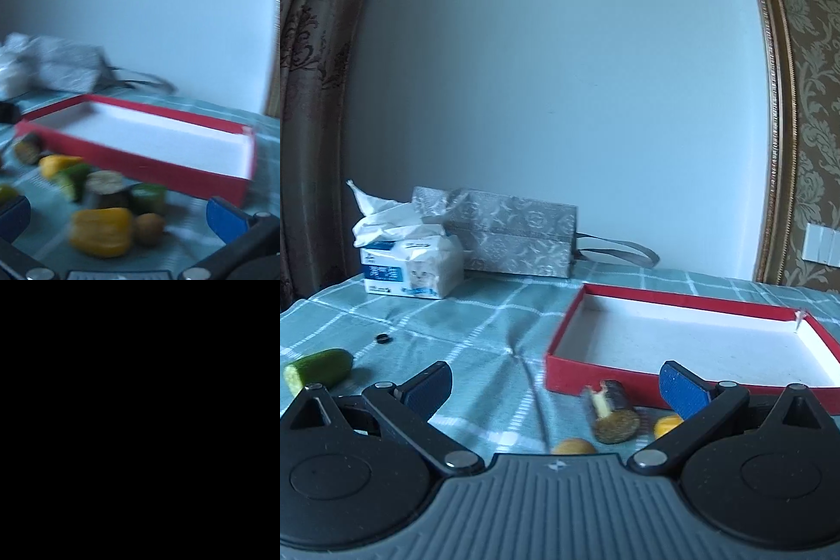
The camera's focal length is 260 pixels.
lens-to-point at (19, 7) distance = 95.3 cm
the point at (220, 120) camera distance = 43.2 cm
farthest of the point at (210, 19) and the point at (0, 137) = The point at (210, 19)
